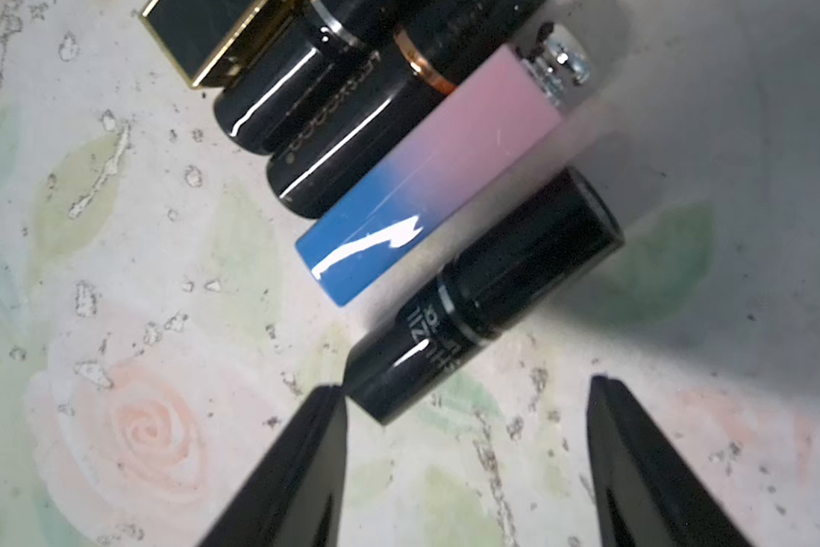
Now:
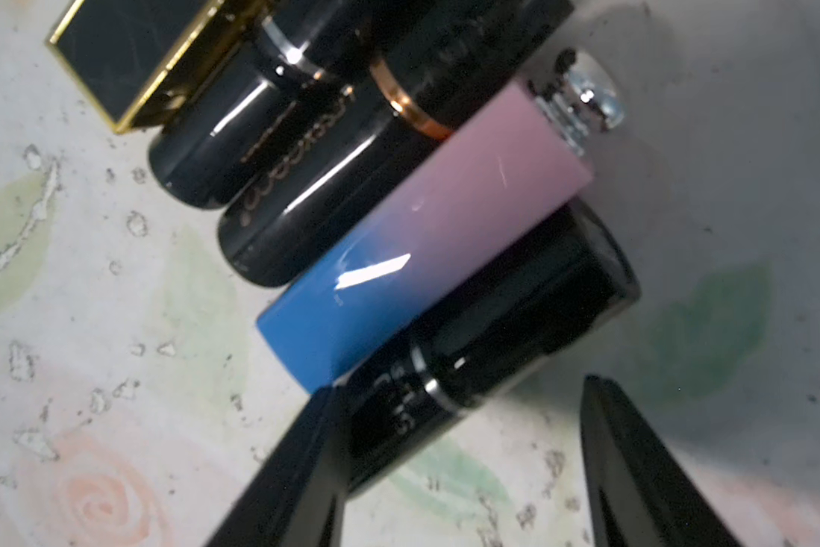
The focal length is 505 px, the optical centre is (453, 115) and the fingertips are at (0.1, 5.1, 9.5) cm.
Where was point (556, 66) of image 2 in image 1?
[538, 36]
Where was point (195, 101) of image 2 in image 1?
[251, 67]
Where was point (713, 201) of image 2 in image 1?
[667, 150]
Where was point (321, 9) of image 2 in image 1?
out of view
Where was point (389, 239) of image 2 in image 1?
[405, 172]
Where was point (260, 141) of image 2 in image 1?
[302, 97]
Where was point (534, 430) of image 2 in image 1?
[522, 350]
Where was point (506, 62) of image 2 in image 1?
[499, 31]
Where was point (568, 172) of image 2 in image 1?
[547, 118]
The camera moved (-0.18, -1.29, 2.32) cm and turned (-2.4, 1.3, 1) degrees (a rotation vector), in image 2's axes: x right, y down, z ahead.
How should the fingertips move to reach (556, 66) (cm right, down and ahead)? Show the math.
Same point in image 1: (538, 36)
Lens distortion: small
With the camera's turn undone = (538, 36) rotated by (2.4, -1.3, -1) degrees = (525, 13)
Disparity in y = 13 − 66 = -53 px
Pixels from centre = 13 − 115 = -102 px
Depth = (focal length × move down − pixels from centre × move ahead) / disparity = (505 × (-1.29) − (-102) × 2.32) / (-53) = (-651.45 − (-236.64)) / (-53) = -414.81 / (-53) = 7.8 cm
Right of the camera = (x − centre x) × depth / focal length = (556 − 453) × 7.8 / 505 = 1.6 cm
Down from the camera = (y − centre y) × depth / focal length = (66 − 115) × 7.8 / 505 = -0.8 cm
Offset = (right, down, depth) − fingertips = (1.6, -0.8, 7.8) − (0.1, 5.1, 9.5) = (1.5, -5.9, -1.7) cm
Between the fingers? no
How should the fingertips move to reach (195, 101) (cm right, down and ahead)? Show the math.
Same point in image 1: (251, 67)
Lens distortion: small
With the camera's turn undone = (251, 67) rotated by (2.4, -1.3, -1) degrees = (236, 49)
Disparity in y = 49 − 101 = -52 px
Pixels from centre = 49 − 115 = -66 px
Depth = (focal length × move down − pixels from centre × move ahead) / disparity = (505 × (-1.29) − (-66) × 2.32) / (-52) = (-651.45 − (-153.12)) / (-52) = -498.33 / (-52) = 9.6 cm
Right of the camera = (x − centre x) × depth / focal length = (195 − 453) × 9.6 / 505 = -4.9 cm
Down from the camera = (y − centre y) × depth / focal length = (101 − 115) × 9.6 / 505 = -0.3 cm
Offset = (right, down, depth) − fingertips = (-4.9, -0.3, 9.6) − (0.1, 5.1, 9.5) = (-5.0, -5.4, 0.1) cm
Between the fingers? no
